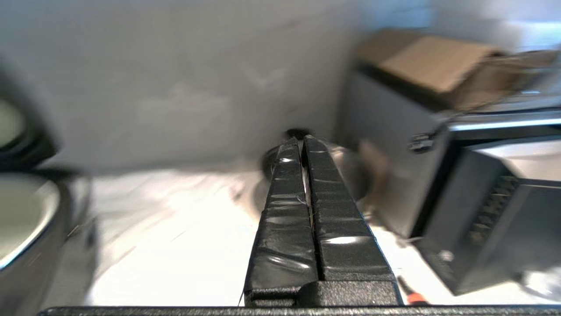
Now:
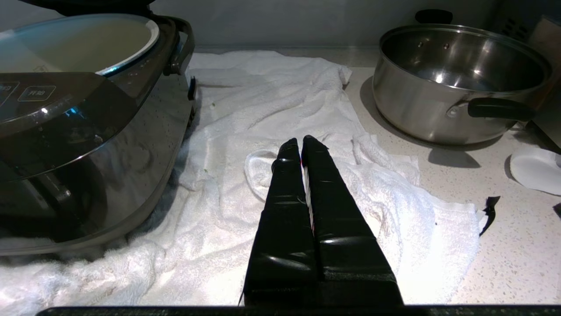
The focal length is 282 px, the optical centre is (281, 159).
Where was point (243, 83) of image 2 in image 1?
[144, 208]
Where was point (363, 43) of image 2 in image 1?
[250, 154]
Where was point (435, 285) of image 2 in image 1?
out of view
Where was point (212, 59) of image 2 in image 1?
[109, 184]
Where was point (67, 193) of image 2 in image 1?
out of view
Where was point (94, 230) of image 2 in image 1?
out of view
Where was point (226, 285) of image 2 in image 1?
out of view
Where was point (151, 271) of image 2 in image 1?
out of view
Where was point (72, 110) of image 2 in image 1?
out of view
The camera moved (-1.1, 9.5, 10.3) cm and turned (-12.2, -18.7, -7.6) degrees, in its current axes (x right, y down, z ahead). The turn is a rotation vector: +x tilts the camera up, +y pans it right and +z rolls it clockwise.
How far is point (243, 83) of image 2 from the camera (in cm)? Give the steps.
Same point in image 1: (144, 208)
Lens distortion: small
With the camera's turn undone = (144, 208) rotated by (12.2, 18.7, 7.6) degrees = (245, 135)
Shift in y = 135 - 83 = 52 px
Pixels from centre = 135 - 159 = -24 px
Depth = (focal length × move down - pixels from centre × move ahead) / shift = (282 × 9.5 - (-24) × 10.3) / 52 = (2679 - (-247.2)) / 52 = 2926.2 / 52 = 56.3 cm
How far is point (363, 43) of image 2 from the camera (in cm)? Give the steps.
Same point in image 1: (250, 154)
Lens distortion: small
With the camera's turn undone = (250, 154) rotated by (12.2, 18.7, 7.6) degrees = (349, 94)
Shift in y = 94 - 43 = 51 px
Pixels from centre = 94 - 159 = -65 px
Depth = (focal length × move down - pixels from centre × move ahead) / shift = (282 × 9.5 - (-65) × 10.3) / 51 = (2679 - (-669.5)) / 51 = 3348.5 / 51 = 65.7 cm
